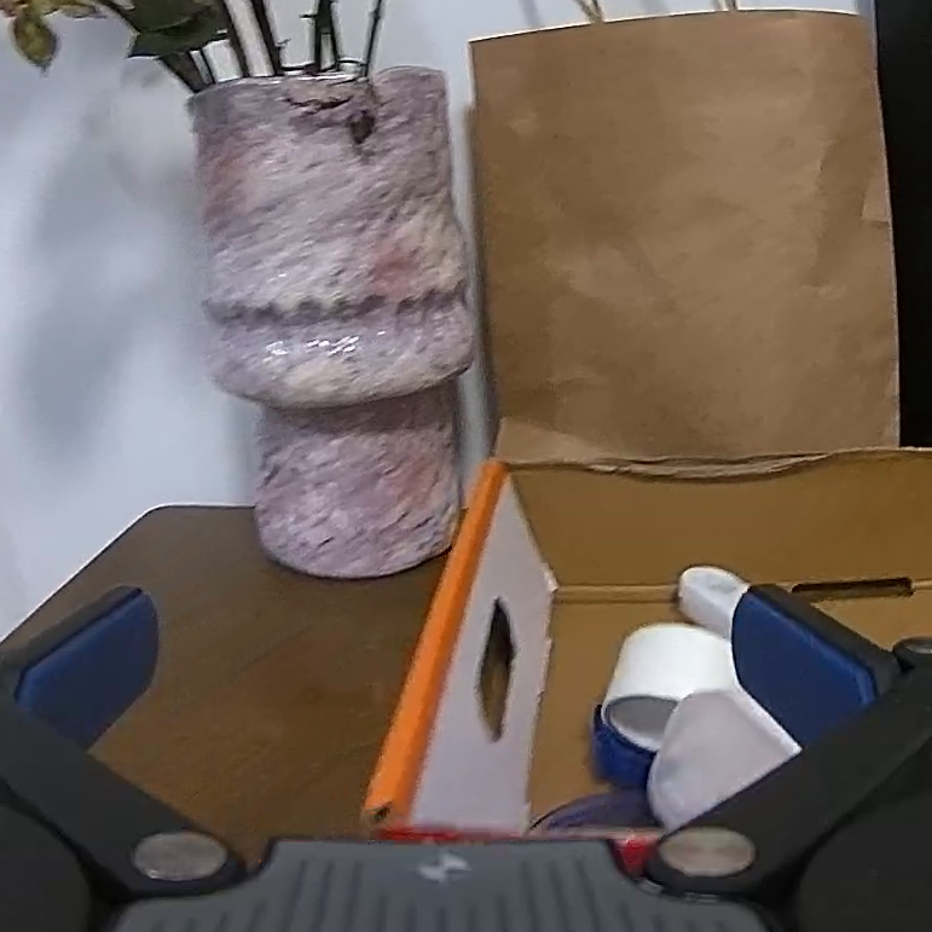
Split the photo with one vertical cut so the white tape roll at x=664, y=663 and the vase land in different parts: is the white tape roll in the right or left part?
right
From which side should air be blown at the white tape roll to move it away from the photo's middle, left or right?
left
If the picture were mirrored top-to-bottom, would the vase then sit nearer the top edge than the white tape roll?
no
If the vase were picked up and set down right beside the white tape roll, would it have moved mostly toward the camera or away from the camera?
toward the camera
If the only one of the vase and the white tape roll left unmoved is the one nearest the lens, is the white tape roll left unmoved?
yes
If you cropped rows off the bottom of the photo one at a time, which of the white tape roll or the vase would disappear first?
the white tape roll
